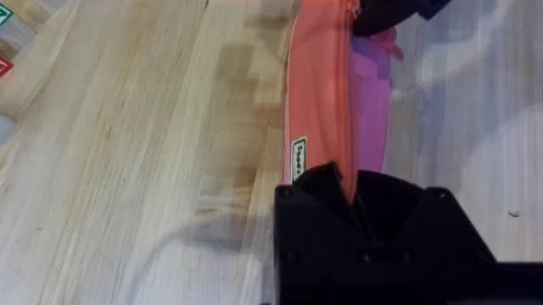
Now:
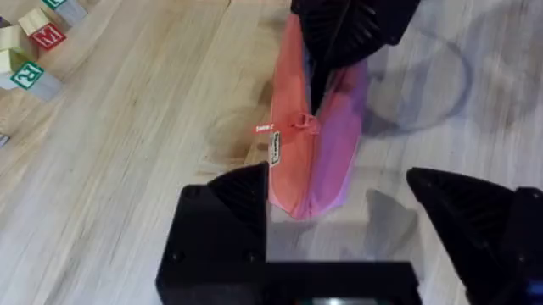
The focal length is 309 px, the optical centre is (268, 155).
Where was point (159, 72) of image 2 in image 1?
[134, 94]
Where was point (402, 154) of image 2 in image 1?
[435, 157]
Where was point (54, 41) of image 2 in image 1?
[0, 71]
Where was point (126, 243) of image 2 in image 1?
out of view
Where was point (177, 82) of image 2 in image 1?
[158, 104]
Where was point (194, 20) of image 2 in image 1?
[168, 28]
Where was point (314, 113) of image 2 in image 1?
moved
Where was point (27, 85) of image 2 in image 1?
out of view
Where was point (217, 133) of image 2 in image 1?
[215, 159]
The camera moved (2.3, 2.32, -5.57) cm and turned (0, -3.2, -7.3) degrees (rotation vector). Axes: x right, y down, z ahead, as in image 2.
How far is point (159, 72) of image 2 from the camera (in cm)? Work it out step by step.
In image 1: (134, 94)
Lens distortion: small
Corrected for the turn = (134, 94) rotated by (0, 3.2, 7.3) degrees = (163, 80)
Parallax in y = 80 − 72 = 8 px, too small to triangulate
Depth by eye ≈ 37.0 cm
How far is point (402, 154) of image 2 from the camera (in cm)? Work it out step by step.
In image 1: (435, 157)
Lens distortion: small
Corrected for the turn = (435, 157) rotated by (0, 3.2, 7.3) degrees = (456, 180)
Parallax in x = 456 − 402 = 54 px
Pixels from centre = 456 − 268 = 188 px
Depth = (focal length × move right − pixels from centre × move ahead) ÷ parallax = (309 × 2.3 − 188 × (-5.57)) ÷ 54 = (710.7 − (-1047.16)) ÷ 54 = 1757.86 ÷ 54 = 32.6 cm
